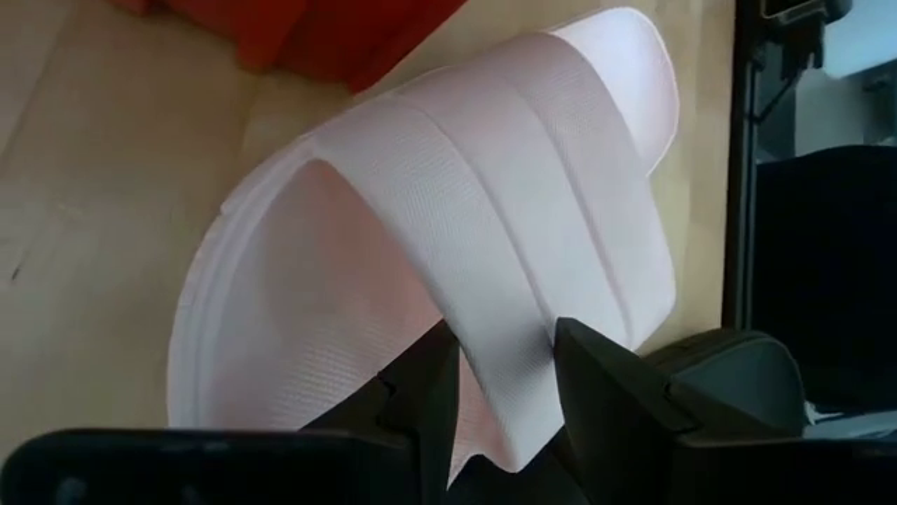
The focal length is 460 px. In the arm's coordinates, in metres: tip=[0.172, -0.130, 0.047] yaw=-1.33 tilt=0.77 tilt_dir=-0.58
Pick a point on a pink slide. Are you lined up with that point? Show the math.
Pink slide: at (456, 209)
Where the gripper would land, going straight down: (494, 336)
Offset right in the image ≈ -0.016 m
Offset up in the image ≈ 0.027 m
Image right, in the arm's axes = (cos(yaw), sin(yaw)) = (cos(-1.33), sin(-1.33)) = (0.238, -0.971)
Image up, in the arm's axes = (-sin(yaw), cos(yaw)) = (0.971, 0.238)
Move = offset right · image right + offset up · image up = -0.016 · (0.238, -0.971) + 0.027 · (0.971, 0.238) = (0.022, 0.022) m
Goal = tip + move = (0.172, -0.130) + (0.022, 0.022) = (0.194, -0.108) m
Distance to move = √(0.022² + 0.022²) = 0.031 m
Lined up (within 0.02 m)? 0.031 ≥ 0.02, so no
